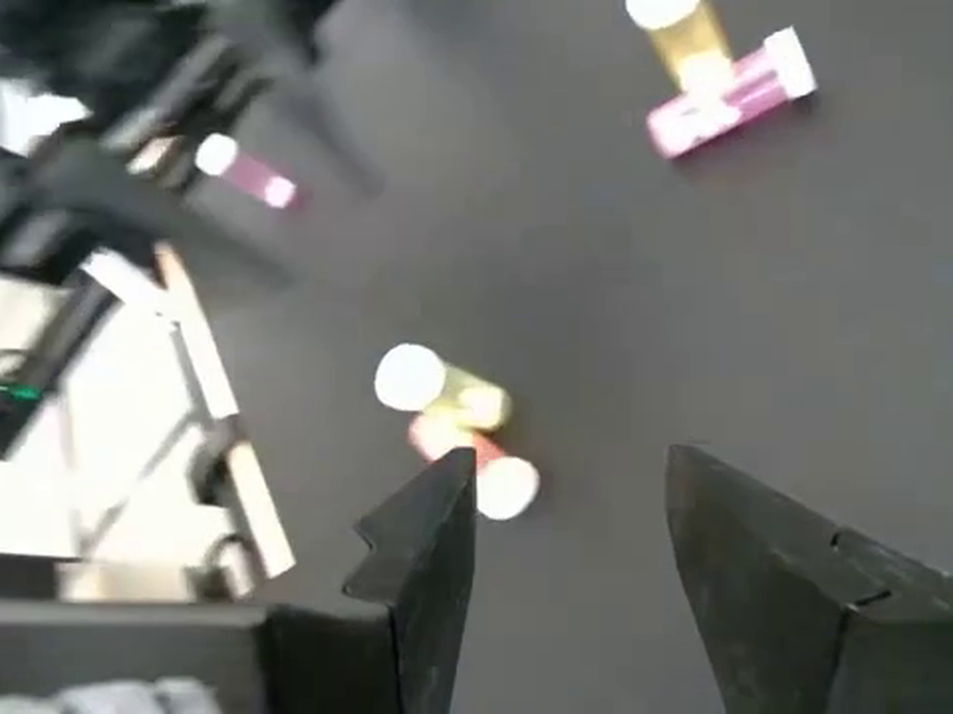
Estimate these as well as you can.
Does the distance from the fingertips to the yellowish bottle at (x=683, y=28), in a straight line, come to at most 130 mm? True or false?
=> False.
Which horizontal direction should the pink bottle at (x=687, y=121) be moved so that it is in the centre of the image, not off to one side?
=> left
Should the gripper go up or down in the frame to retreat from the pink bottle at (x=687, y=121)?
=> down
